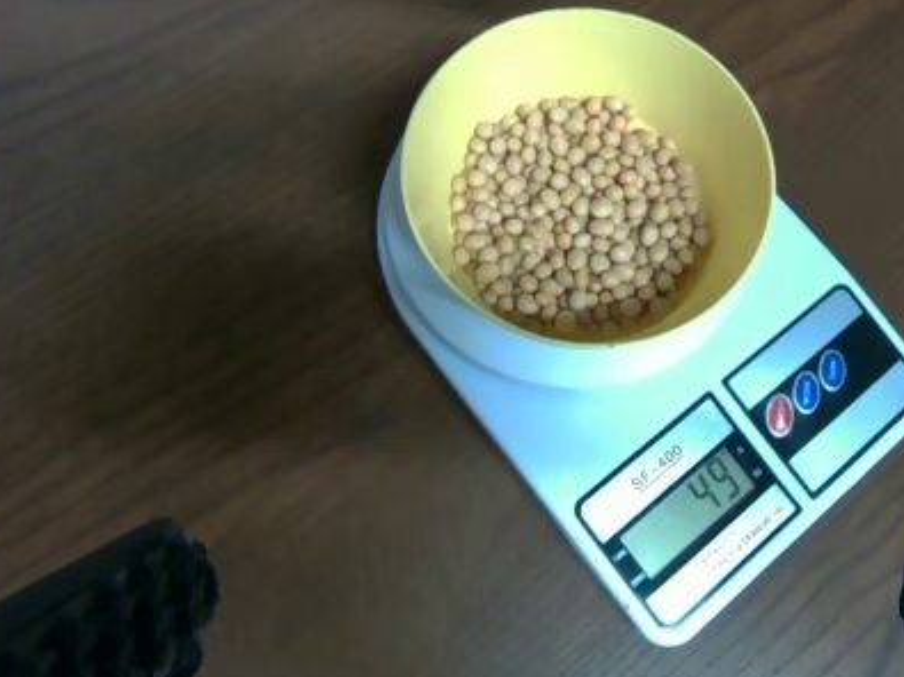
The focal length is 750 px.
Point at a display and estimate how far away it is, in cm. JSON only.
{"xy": [706, 495], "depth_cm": 26.9}
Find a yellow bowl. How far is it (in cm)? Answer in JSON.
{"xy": [573, 51], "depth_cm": 26.7}
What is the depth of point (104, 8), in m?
0.335
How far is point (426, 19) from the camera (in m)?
0.348
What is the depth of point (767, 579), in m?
0.279
